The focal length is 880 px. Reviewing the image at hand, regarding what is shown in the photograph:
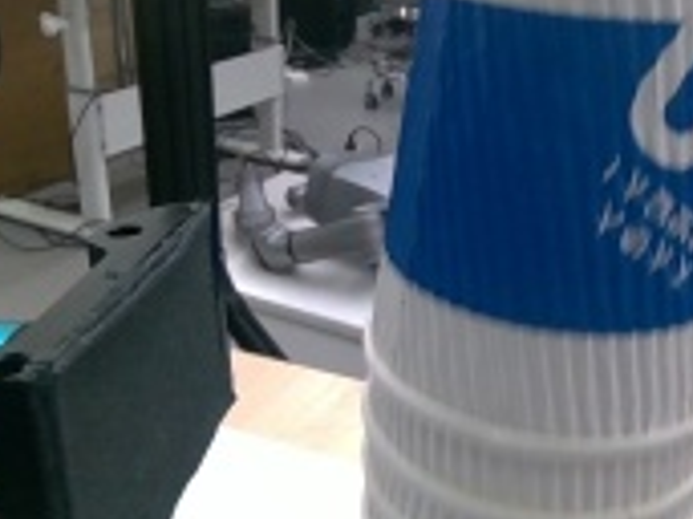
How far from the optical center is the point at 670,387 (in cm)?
14.9

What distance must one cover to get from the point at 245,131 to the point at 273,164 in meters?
0.295

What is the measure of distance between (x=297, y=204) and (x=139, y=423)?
7.319 ft

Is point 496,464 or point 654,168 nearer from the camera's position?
point 654,168

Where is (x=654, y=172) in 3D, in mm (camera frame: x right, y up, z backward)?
(49, 14, -135)

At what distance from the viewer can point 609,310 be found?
5.59 inches

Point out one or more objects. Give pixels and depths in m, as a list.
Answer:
- top paper cup (569, 143): 0.135 m

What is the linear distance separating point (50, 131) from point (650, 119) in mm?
2608

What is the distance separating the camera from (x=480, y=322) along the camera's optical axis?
0.149 m

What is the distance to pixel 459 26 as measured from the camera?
14.0 centimetres

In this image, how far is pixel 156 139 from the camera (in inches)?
55.41

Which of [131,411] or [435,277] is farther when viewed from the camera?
[435,277]

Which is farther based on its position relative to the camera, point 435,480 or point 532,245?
point 435,480

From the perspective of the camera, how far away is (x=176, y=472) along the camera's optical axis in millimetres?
92

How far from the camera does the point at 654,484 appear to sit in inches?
6.16

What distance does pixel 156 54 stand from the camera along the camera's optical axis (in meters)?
1.346

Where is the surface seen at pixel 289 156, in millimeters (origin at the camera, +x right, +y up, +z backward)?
(-163, 319, -2753)

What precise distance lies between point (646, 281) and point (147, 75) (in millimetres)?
1298
